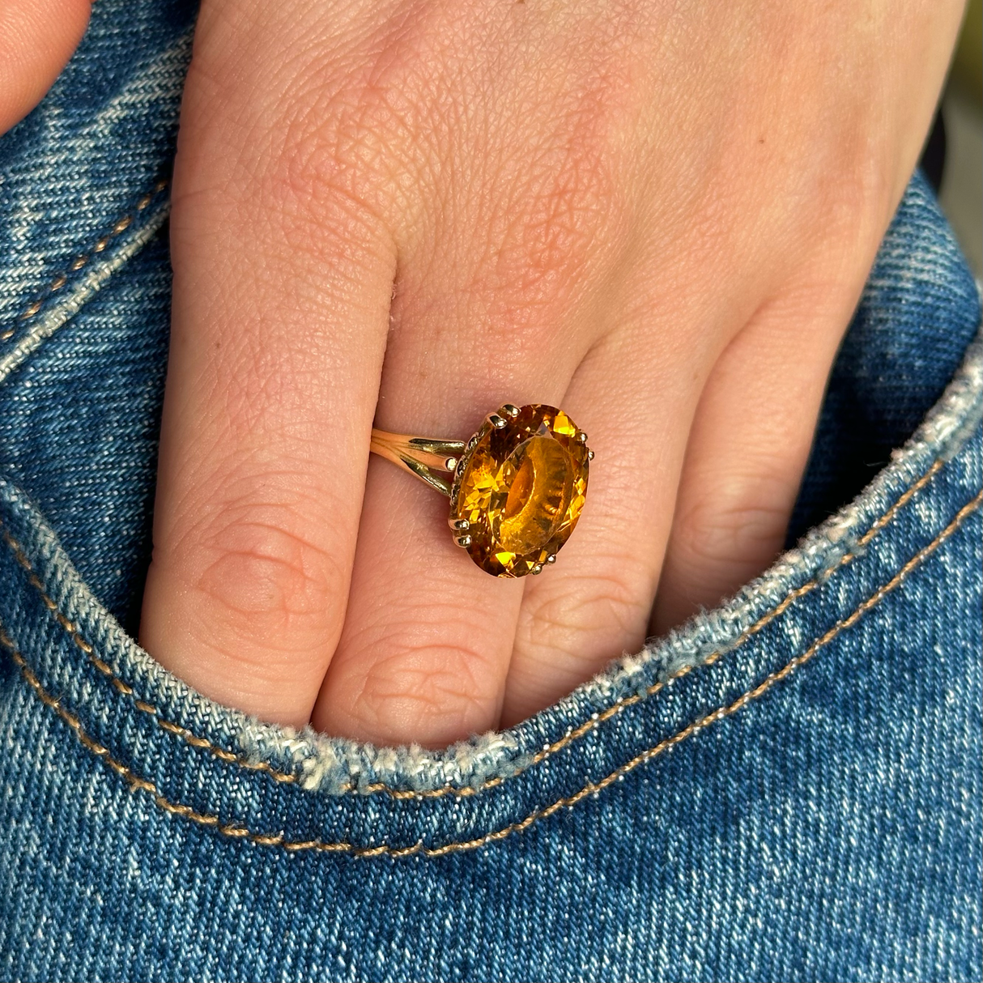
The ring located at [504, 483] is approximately 0.020m in width.
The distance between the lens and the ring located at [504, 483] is 0.138m.
